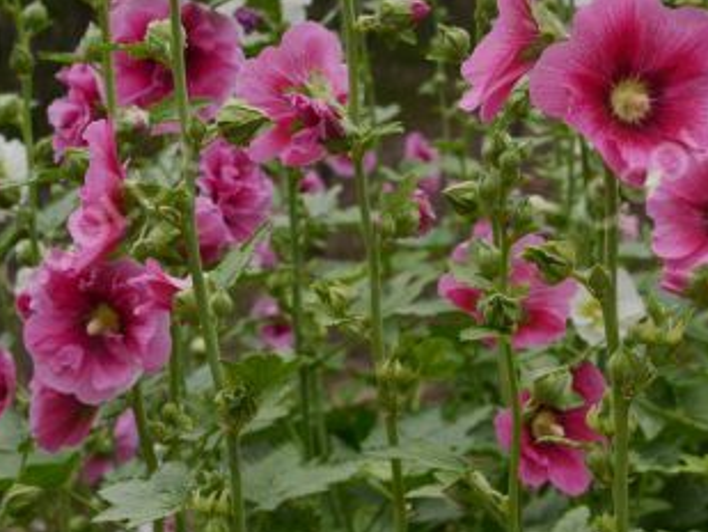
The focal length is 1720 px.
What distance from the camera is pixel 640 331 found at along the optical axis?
5.49 ft

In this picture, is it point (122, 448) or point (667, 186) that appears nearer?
point (667, 186)

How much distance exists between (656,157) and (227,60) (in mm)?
759

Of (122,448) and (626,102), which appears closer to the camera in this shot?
(626,102)

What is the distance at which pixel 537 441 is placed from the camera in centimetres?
202

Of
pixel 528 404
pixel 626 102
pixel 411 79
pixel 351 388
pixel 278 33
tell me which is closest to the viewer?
pixel 626 102

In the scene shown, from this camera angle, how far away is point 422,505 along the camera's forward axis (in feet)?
8.79

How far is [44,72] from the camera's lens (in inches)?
267

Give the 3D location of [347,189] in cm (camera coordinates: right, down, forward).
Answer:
(-2, -25, 568)

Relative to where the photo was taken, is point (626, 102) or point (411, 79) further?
point (411, 79)

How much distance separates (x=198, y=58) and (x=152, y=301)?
0.43 m

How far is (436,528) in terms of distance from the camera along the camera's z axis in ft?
9.64

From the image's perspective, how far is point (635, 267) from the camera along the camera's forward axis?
3.78 metres

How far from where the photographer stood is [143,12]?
211 centimetres

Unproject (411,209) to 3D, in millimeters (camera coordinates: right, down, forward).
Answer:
(67, -66, 2016)

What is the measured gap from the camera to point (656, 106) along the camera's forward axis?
164 centimetres

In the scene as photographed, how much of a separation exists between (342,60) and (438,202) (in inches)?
103

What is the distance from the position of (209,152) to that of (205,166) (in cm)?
2

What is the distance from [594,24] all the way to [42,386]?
2.63ft

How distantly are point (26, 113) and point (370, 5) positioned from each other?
1.91ft

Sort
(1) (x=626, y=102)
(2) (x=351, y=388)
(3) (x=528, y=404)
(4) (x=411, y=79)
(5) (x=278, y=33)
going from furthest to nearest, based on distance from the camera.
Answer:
(4) (x=411, y=79), (2) (x=351, y=388), (5) (x=278, y=33), (3) (x=528, y=404), (1) (x=626, y=102)

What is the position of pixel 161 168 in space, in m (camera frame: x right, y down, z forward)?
(-0.26, -0.13, 2.34)

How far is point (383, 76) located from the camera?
38.7 feet
